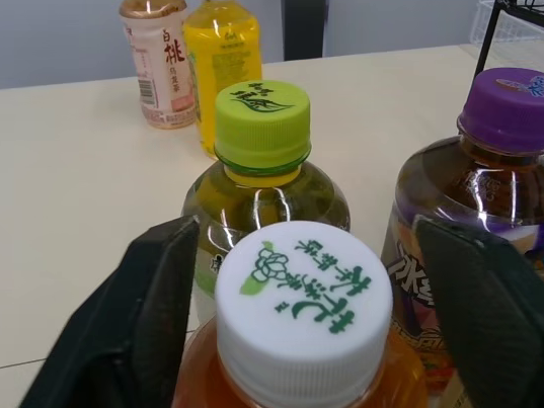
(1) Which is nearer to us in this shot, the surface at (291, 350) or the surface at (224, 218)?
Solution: surface at (291, 350)
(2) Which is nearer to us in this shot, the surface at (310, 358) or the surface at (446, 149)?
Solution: surface at (310, 358)
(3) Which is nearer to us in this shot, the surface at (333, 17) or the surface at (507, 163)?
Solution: surface at (507, 163)
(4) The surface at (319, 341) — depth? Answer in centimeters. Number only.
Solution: 6.5
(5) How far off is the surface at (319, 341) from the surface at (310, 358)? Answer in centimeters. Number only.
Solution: 0.3
